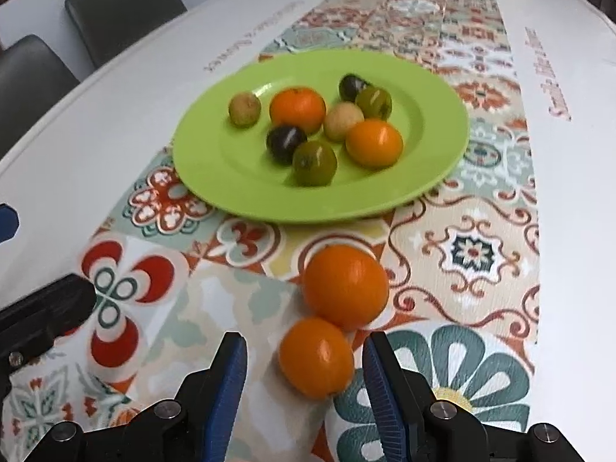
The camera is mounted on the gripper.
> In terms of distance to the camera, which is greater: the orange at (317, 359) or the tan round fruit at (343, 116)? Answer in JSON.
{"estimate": "tan round fruit"}
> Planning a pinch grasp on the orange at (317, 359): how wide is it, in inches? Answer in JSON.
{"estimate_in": 1.3}
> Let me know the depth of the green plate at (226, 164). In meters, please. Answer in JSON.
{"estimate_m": 0.243}
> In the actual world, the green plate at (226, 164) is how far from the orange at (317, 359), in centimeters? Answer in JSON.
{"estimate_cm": 15.7}
